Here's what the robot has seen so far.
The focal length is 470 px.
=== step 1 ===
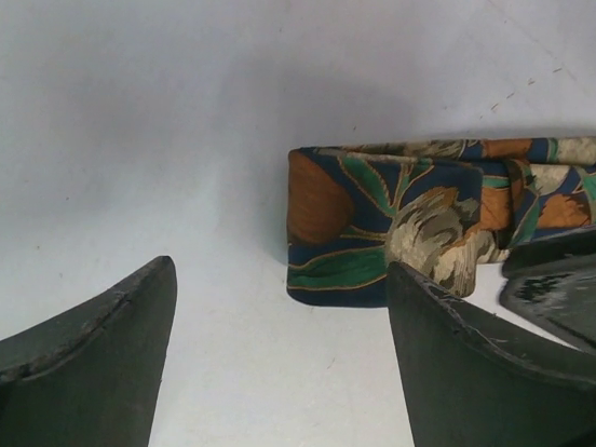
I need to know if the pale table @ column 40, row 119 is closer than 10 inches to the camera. Yes
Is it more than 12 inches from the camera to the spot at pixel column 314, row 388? No
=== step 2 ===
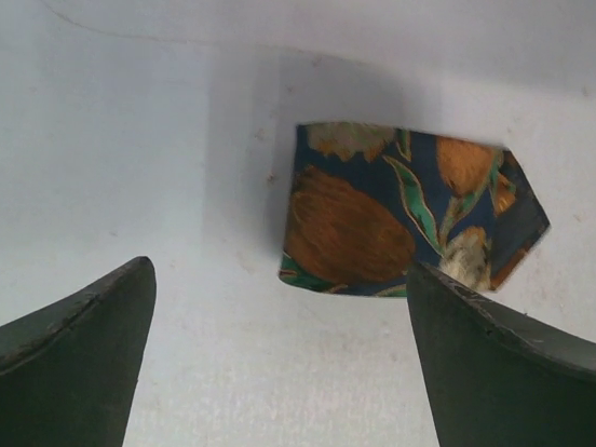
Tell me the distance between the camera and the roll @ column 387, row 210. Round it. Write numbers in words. Seven inches
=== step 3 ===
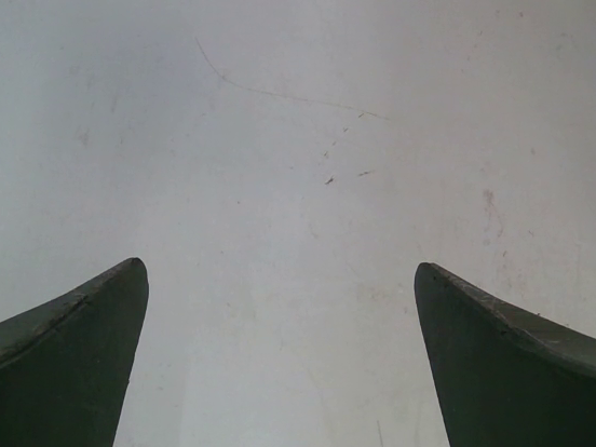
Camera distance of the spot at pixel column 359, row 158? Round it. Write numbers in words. Fourteen inches
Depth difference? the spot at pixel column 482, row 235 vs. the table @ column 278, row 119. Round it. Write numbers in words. Two inches
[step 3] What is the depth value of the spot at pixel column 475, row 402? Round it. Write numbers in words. Four inches
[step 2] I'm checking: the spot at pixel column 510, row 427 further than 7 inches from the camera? No
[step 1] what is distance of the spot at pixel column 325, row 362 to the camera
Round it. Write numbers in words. Nine inches
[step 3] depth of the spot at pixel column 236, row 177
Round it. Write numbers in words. Thirteen inches
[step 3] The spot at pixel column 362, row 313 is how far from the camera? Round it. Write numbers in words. Fourteen inches
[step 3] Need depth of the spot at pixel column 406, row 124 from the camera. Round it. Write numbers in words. Fifteen inches
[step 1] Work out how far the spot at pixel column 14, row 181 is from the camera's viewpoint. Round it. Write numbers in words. Six inches
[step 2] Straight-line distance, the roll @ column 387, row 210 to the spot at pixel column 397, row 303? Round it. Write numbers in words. Four inches
